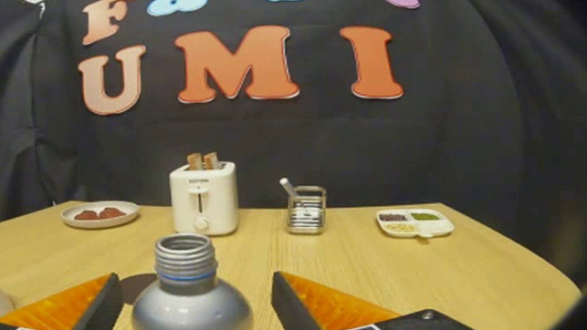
**Question:** In this picture, how far from the camera is the silver bottle near (x=191, y=327)?
A: 13.0 cm
B: 20.6 cm
C: 51.5 cm
D: 32.6 cm
**Answer:** A

**Question:** Could you work out the distance between the point at (x=104, y=216) and the white toaster near (x=204, y=198)?
A: 32.0 cm
B: 63.7 cm
C: 22.6 cm
D: 45.1 cm
**Answer:** A

**Question:** Say the depth of the divided dish near (x=414, y=222).
A: 95.3 cm
B: 62.1 cm
**Answer:** B

**Question:** Guess how far the white toaster near (x=204, y=198) is from the lens.
A: 27.3 cm
B: 56.8 cm
C: 13.1 cm
**Answer:** B

